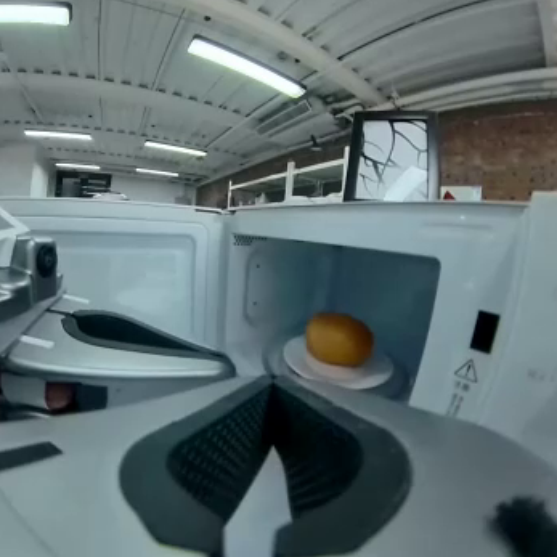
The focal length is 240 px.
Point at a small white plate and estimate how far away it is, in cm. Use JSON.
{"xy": [376, 371], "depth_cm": 27.9}
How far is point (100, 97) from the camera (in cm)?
249.3
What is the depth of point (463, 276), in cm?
11.4
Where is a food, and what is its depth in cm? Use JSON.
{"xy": [341, 339], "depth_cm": 28.9}
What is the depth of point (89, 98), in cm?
249.7
